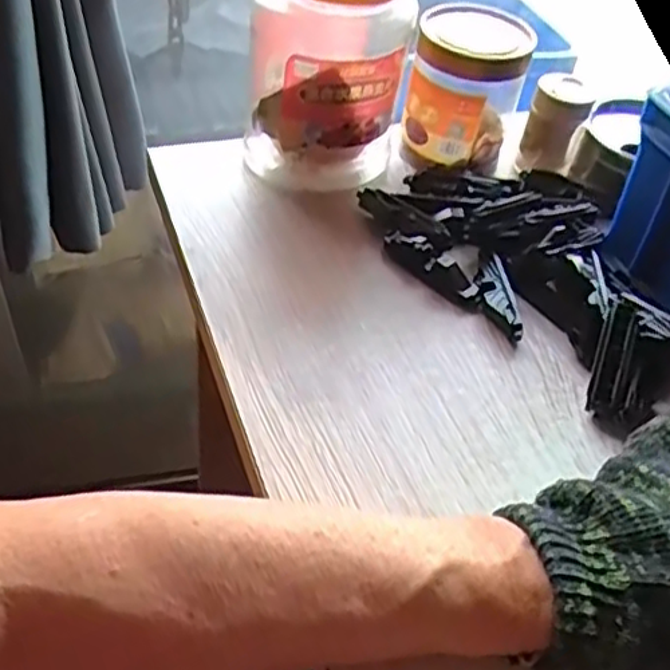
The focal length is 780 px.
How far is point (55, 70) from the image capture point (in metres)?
0.638

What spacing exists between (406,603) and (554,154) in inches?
17.30

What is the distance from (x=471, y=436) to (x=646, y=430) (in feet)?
0.311

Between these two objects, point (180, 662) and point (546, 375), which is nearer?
point (180, 662)

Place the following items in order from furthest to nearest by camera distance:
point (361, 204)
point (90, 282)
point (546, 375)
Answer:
point (90, 282)
point (361, 204)
point (546, 375)

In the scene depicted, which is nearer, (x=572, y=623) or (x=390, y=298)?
(x=572, y=623)

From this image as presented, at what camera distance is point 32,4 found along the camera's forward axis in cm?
59.4

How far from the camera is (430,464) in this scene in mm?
433

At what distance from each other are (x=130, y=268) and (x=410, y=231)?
0.843 metres

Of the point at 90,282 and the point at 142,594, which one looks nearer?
the point at 142,594

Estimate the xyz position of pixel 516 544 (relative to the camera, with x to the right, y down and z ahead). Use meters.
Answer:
(0.079, 0.091, 0.341)

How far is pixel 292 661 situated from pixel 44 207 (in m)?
0.439

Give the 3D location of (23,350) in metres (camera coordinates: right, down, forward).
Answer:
(-0.495, 0.025, 1.236)

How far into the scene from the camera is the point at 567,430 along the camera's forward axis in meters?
0.460

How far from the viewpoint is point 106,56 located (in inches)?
26.91

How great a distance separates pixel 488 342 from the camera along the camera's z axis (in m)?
0.506

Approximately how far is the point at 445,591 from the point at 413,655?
0.124 ft

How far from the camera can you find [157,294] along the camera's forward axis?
136.1 cm

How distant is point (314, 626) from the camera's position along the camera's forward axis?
30.9cm

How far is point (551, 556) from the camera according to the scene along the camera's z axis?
1.087ft

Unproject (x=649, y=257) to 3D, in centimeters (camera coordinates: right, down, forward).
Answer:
(20.7, -5.1, 52.2)

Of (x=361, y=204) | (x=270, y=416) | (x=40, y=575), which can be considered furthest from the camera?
(x=361, y=204)

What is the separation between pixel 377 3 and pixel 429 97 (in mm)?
91
